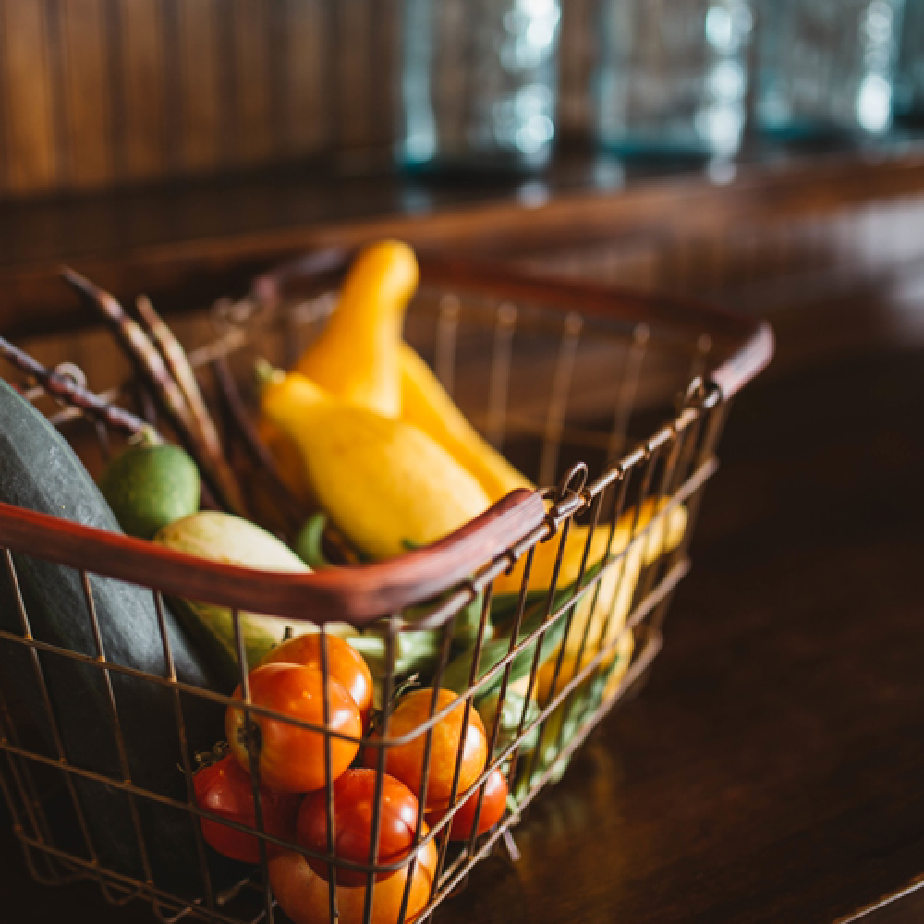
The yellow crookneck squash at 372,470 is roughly 6.2 centimetres across.
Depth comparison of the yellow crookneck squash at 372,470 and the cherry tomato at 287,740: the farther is the yellow crookneck squash.
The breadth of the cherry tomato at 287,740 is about 4.8 centimetres.
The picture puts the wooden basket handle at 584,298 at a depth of 93.1 centimetres.
